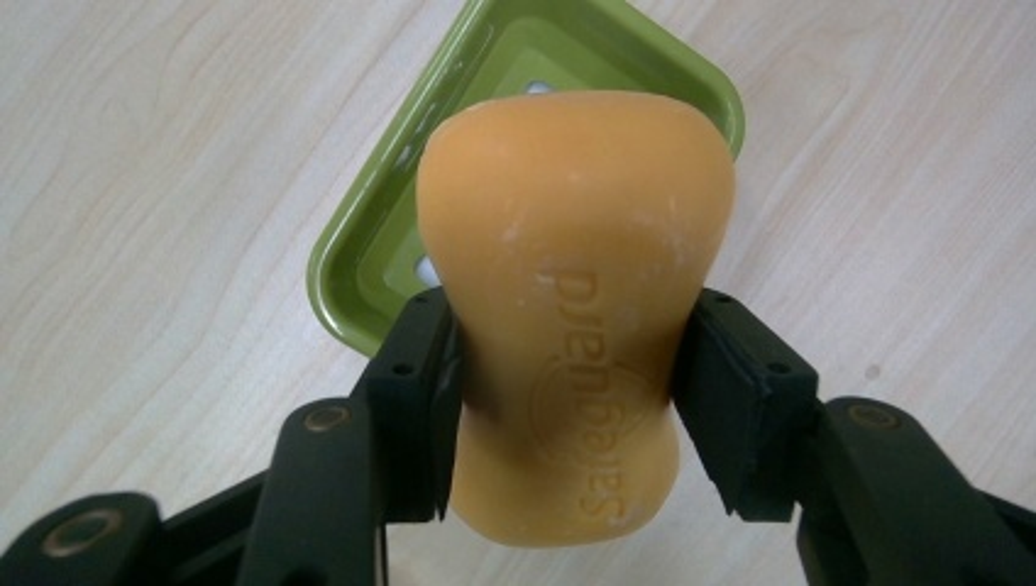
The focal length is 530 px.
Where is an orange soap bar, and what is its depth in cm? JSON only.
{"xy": [577, 179], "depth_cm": 7.2}
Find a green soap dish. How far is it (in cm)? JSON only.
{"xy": [524, 45], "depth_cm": 17.9}
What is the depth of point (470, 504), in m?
0.10
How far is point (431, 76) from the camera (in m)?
0.16
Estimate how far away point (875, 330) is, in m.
0.21
